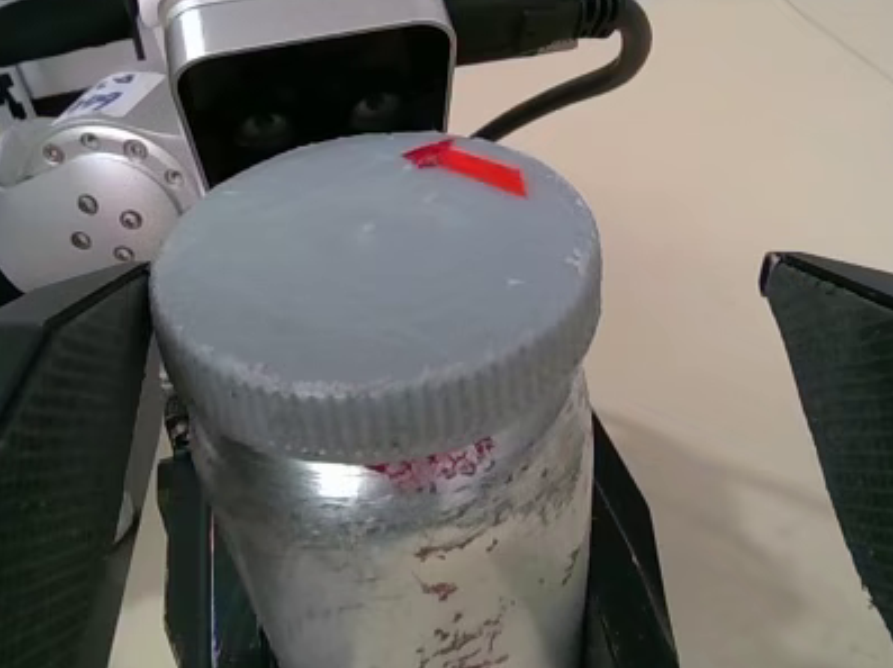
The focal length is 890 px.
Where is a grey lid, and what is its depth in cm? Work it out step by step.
Pixel: (363, 307)
Edge pixels: (154, 308), (599, 287)
Span in pixels = √((599 − 154)² + (308 − 287)²) = 445 px
Real span ≈ 4.1 cm
Depth = focal length × real span ÷ span in pixels = 890 × 4.1 ÷ 445 = 8.2 cm
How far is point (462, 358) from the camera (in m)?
0.069
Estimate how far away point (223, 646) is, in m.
0.092
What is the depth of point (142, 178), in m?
0.226
